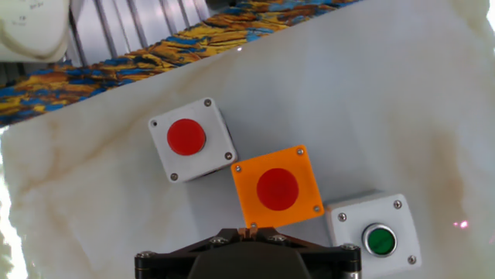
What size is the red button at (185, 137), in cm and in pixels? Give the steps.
Real size ≈ 3.5 cm
Opposite edges: (167, 137), (205, 137)
Size in the image = 205 − 167 = 38 px
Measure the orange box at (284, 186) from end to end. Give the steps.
Real size ≈ 7.8 cm
Opposite edges: (239, 199), (315, 179)
Size in the image = √((315 − 239)² + (199 − 179)²) = 79 px
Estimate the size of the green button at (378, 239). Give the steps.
Real size ≈ 2.5 cm
Opposite edges: (371, 232), (391, 252)
Size in the image = √((391 − 371)² + (252 − 232)²) = 28 px
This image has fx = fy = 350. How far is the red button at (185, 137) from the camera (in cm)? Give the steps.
Distance = focal length × real size ÷ size in the image = 350 × 3.5 ÷ 38 = 32.2 cm
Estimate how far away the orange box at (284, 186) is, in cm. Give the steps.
Distance = focal length × real size ÷ size in the image = 350 × 7.8 ÷ 79 = 34.6 cm
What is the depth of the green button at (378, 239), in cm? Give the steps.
Distance = focal length × real size ÷ size in the image = 350 × 2.5 ÷ 28 = 31.2 cm
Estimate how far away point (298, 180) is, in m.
0.346
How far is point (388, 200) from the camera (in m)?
0.333
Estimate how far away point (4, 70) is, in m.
0.443
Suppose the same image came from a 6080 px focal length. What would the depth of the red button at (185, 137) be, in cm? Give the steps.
Distance = focal length × real size ÷ size in the image = 6080 × 3.5 ÷ 38 = 560.0 cm
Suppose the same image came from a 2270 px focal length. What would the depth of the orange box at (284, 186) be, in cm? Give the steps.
Distance = focal length × real size ÷ size in the image = 2270 × 7.8 ÷ 79 = 224.1 cm
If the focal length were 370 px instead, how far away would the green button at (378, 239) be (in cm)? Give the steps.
Distance = focal length × real size ÷ size in the image = 370 × 2.5 ÷ 28 = 33.0 cm
